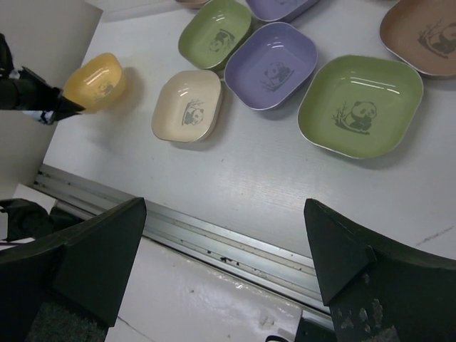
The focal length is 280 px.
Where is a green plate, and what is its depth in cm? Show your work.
Pixel: (361, 101)
Endpoints: (342, 153), (376, 58)
Span in pixels = √((376 − 342)² + (153 − 58)²) = 101 px
True span ≈ 14.0 cm
Depth = focal length × true span ÷ span in pixels = 280 × 14.0 ÷ 101 = 38.8 cm
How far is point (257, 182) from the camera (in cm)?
44.8
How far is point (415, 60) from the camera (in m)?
0.384
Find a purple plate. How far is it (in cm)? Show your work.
Pixel: (276, 60)
Endpoints: (239, 97), (302, 34)
Span in pixels = √((302 − 239)² + (97 − 34)²) = 89 px
True span ≈ 14.3 cm
Depth = focal length × true span ÷ span in pixels = 280 × 14.3 ÷ 89 = 45.0 cm
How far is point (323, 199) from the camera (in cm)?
39.5
